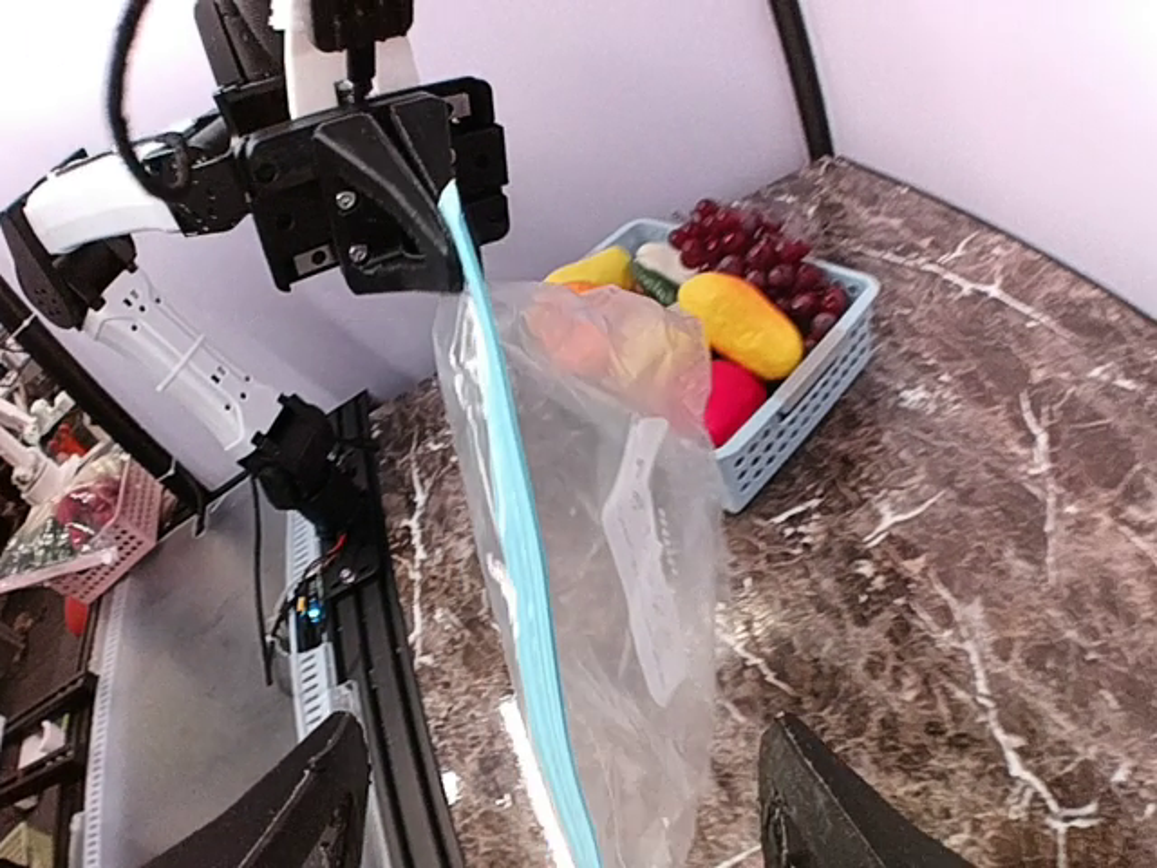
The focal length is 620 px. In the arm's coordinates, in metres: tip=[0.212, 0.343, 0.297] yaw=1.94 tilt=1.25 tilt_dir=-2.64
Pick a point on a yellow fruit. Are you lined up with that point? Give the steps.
Yellow fruit: pixel (749, 330)
Going straight down, the gripper lands at: (756, 858)
Gap right in the picture ≈ 0.067 m
Gap up in the picture ≈ 0.320 m
Picture right, in the arm's axes = (cos(yaw), sin(yaw)) = (cos(1.94), sin(1.94)) = (-0.361, 0.933)
Picture up, in the arm's axes = (-sin(yaw), cos(yaw)) = (-0.933, -0.361)
Move = gap right · picture right + gap up · picture up = 0.067 · (-0.361, 0.933) + 0.320 · (-0.933, -0.361) = (-0.323, -0.053) m
New position = tip + move = (0.212, 0.343) + (-0.323, -0.053) = (-0.111, 0.290) m
Distance to move = √((-0.323)² + (-0.053)²) = 0.327 m
Lined up (within 0.02 m)? 0.327 ≥ 0.02, so no
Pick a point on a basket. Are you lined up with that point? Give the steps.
Basket: pixel (756, 451)
Going straight down, the gripper lands at: (756, 858)
Gap right in the picture ≈ 0.048 m
Gap up in the picture ≈ 0.257 m
Picture right, in the arm's axes = (cos(yaw), sin(yaw)) = (cos(1.94), sin(1.94)) = (-0.361, 0.933)
Picture up, in the arm's axes = (-sin(yaw), cos(yaw)) = (-0.933, -0.361)
Move = gap right · picture right + gap up · picture up = 0.048 · (-0.361, 0.933) + 0.257 · (-0.933, -0.361) = (-0.257, -0.048) m
New position = tip + move = (0.212, 0.343) + (-0.257, -0.048) = (-0.045, 0.295) m
Distance to move = √((-0.257)² + (-0.048)²) = 0.261 m
Lined up (within 0.02 m)? 0.261 ≥ 0.02, so no
